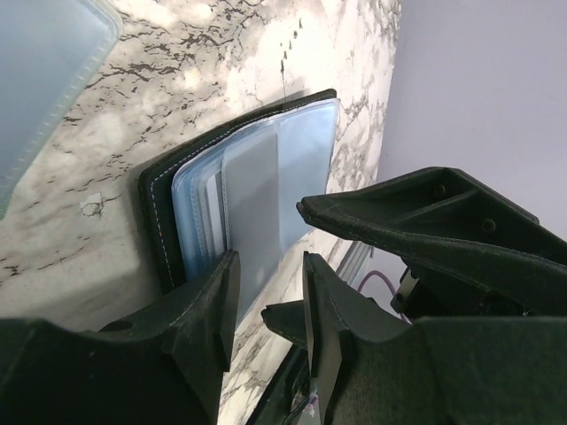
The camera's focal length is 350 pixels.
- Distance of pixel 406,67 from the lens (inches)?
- Approximately 21.4 in
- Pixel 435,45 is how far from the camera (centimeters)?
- Approximately 51.8 cm
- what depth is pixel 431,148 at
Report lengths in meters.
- Approximately 0.577 m
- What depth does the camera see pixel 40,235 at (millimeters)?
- Approximately 89 mm
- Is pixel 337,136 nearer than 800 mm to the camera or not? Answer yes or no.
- Yes
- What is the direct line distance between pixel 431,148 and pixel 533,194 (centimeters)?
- Approximately 17.1 cm
